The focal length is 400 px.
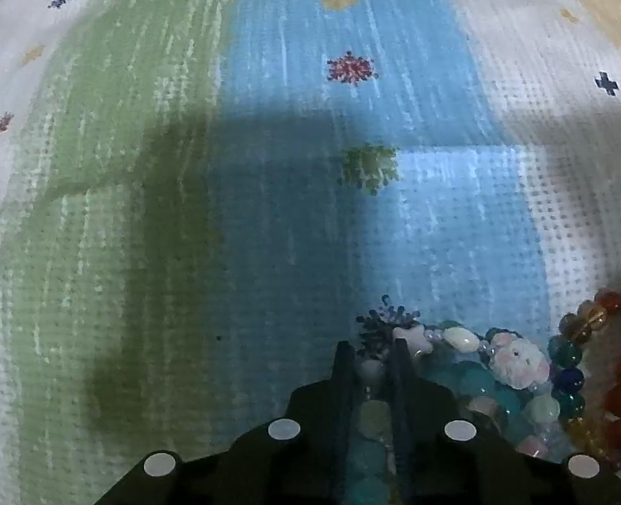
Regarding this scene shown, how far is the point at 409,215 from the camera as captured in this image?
0.135 meters

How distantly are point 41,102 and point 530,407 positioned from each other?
9.87 inches

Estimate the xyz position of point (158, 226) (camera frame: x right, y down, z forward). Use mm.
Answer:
(-55, -9, 136)

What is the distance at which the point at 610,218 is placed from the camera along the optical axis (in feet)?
0.421

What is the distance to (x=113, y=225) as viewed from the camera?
137 mm

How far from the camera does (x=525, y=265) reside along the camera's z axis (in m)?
0.126

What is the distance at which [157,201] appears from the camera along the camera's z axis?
0.459 feet

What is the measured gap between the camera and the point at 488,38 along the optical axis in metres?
0.168

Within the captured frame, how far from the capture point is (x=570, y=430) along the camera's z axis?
105 mm

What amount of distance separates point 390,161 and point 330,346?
6.9 cm

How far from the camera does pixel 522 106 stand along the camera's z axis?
15.1 centimetres

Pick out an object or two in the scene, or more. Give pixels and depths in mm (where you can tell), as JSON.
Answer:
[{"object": "pale blue bracelet", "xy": [494, 387]}, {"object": "cloth", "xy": [297, 87], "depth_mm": 158}]

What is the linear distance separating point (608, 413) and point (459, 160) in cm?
11.2

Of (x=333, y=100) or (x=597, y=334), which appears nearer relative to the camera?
(x=597, y=334)

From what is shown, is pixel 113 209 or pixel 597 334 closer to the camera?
pixel 597 334

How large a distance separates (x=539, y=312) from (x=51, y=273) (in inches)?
6.99

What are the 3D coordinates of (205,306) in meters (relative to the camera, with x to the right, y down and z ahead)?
(-0.034, 0.017, 0.127)
